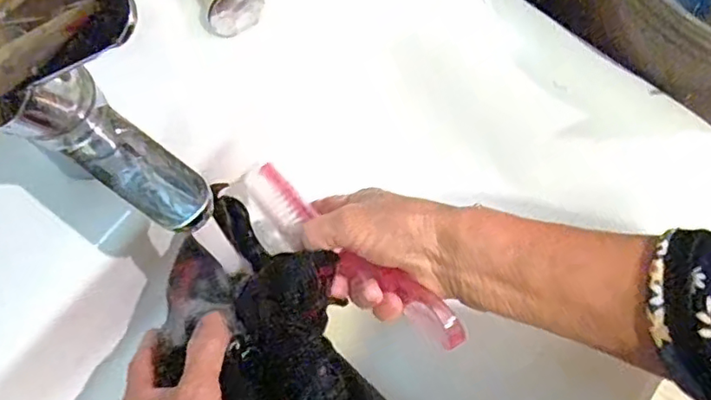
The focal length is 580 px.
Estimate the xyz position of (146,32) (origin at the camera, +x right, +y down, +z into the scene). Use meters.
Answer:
(-0.133, -0.106, 0.367)

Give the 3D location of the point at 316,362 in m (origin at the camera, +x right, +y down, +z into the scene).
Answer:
(-0.022, 0.092, 0.327)

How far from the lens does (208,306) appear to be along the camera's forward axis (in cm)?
34.7

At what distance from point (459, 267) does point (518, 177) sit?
14.7cm

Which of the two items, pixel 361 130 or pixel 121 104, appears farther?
pixel 361 130

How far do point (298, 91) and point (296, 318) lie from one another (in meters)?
0.163

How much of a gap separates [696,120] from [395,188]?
0.205 meters

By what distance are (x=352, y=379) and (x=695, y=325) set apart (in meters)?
0.178

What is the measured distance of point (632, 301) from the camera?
0.820 ft

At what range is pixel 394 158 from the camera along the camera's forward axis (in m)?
0.425

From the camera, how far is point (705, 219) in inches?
14.68

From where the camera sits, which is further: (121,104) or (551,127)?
(551,127)

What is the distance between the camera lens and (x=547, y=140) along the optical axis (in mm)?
404

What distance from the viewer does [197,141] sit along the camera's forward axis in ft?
1.249

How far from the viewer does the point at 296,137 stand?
0.407 metres

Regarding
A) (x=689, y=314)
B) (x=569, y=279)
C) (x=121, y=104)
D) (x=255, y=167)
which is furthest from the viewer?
(x=255, y=167)

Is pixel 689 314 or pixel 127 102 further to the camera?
pixel 127 102

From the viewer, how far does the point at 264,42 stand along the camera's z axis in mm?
397

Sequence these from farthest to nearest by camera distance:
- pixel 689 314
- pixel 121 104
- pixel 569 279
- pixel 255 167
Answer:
1. pixel 255 167
2. pixel 121 104
3. pixel 569 279
4. pixel 689 314

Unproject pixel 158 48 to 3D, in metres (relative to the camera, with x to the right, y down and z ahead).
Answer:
(-0.126, -0.097, 0.369)

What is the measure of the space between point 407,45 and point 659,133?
18.0 centimetres

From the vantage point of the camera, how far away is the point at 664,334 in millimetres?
242
